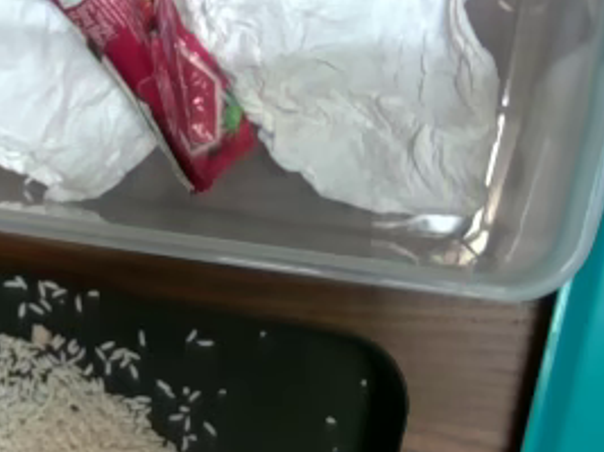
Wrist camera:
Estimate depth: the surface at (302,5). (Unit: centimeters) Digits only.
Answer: 27.9
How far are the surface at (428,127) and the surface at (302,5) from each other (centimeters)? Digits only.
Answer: 6.4
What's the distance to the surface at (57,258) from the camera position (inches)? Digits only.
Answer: 12.1
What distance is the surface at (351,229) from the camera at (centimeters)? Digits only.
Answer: 29.5
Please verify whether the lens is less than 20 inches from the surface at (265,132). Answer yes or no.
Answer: Yes.
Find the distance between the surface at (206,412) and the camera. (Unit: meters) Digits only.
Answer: 0.302
